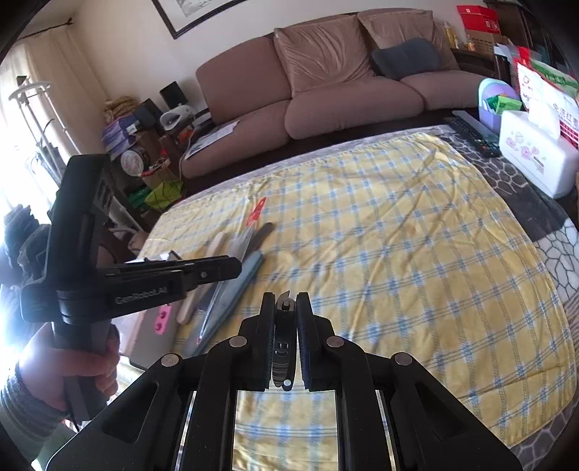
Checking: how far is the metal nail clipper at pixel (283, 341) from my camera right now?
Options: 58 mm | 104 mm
104 mm
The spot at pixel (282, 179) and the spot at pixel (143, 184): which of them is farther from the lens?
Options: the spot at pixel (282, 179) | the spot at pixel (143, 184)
the spot at pixel (143, 184)
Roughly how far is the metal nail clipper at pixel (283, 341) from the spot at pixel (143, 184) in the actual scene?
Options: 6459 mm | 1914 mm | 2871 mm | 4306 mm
1914 mm
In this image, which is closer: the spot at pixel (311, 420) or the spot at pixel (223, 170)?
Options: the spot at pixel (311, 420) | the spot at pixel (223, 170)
the spot at pixel (311, 420)
